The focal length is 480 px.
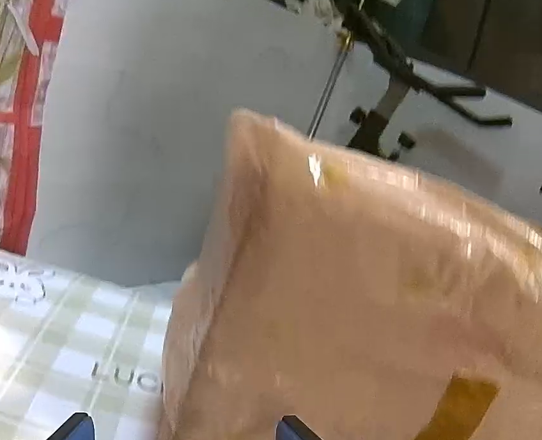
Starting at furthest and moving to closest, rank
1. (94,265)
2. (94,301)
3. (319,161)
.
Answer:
(94,265)
(94,301)
(319,161)

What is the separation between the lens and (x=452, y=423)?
0.190m

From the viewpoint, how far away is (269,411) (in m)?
0.183

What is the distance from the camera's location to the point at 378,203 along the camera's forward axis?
16.3cm

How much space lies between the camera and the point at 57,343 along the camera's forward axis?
0.356m

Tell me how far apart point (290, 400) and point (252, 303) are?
0.045 m

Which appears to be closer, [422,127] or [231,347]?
[231,347]

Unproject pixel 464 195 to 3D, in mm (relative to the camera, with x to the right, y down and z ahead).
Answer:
(74, -12, 172)

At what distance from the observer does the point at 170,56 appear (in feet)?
3.972

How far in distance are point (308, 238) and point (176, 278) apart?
57.63 inches

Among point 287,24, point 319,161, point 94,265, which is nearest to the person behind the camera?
point 319,161

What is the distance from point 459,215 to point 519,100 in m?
1.477

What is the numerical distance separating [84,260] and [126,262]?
0.154 m

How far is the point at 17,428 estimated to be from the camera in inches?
10.13

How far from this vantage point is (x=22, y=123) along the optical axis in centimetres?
66.3

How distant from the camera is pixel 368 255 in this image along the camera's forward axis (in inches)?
6.57

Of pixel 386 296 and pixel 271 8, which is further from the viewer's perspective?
pixel 271 8

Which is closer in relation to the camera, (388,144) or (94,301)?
(94,301)

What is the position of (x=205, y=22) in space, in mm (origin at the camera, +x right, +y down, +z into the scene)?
(-158, -557, 1247)

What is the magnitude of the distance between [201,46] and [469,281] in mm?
1242

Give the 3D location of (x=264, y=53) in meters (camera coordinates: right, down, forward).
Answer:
(-0.004, -0.534, 1.461)

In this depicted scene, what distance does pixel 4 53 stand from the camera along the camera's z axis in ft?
1.814
